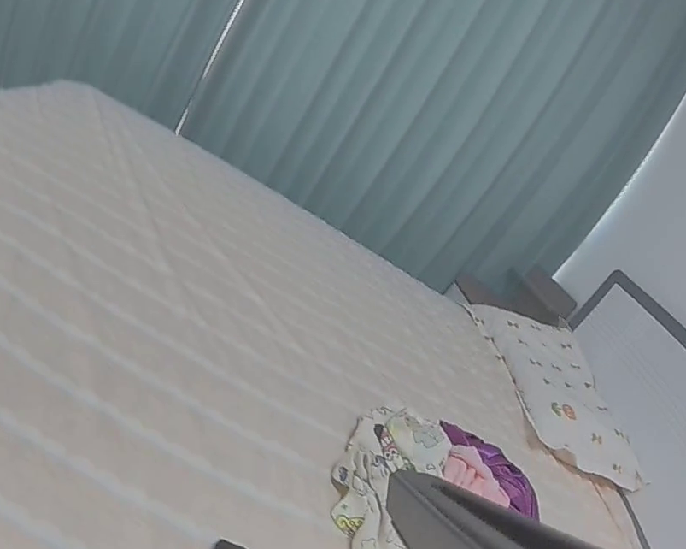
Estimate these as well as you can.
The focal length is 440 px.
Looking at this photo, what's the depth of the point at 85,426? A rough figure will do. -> Approximately 0.38 m
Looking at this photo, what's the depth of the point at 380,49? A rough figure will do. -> Approximately 1.58 m
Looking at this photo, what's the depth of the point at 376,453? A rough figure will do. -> Approximately 0.59 m
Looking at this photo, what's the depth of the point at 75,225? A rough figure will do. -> Approximately 0.61 m
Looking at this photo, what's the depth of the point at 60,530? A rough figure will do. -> Approximately 0.28 m
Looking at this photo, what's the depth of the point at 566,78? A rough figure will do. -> Approximately 1.66 m
